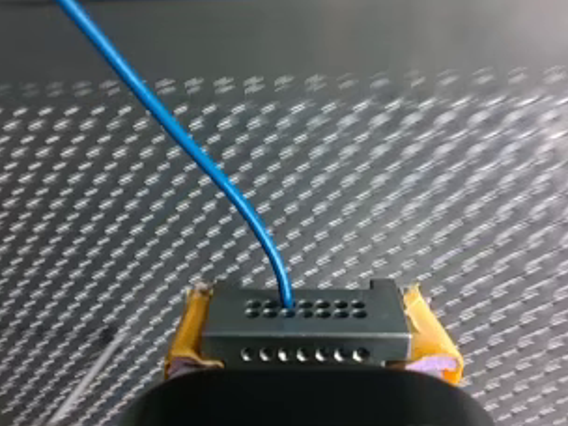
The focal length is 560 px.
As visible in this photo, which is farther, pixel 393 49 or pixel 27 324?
pixel 27 324

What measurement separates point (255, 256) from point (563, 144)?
21.6 centimetres

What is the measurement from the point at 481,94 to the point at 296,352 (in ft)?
0.901

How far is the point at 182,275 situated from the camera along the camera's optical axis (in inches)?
16.97

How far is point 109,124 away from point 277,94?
0.122 meters

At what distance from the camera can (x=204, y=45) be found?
0.359m

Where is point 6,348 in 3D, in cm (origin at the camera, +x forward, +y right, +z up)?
(49.7, -24.4, -11.9)

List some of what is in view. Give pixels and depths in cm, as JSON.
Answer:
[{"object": "grey connector", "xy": [307, 337], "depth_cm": 10.7}]

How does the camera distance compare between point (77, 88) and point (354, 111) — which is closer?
point (354, 111)

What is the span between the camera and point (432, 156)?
1.174 ft

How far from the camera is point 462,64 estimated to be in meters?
0.334

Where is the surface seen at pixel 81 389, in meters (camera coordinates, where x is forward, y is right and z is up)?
(0.407, -0.147, -0.128)

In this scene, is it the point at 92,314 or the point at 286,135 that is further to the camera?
the point at 92,314

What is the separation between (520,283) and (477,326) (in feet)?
0.146

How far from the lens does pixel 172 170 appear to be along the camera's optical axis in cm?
39.8

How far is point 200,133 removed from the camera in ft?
1.255

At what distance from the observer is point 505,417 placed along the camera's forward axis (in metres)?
0.423

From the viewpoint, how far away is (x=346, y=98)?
0.354m
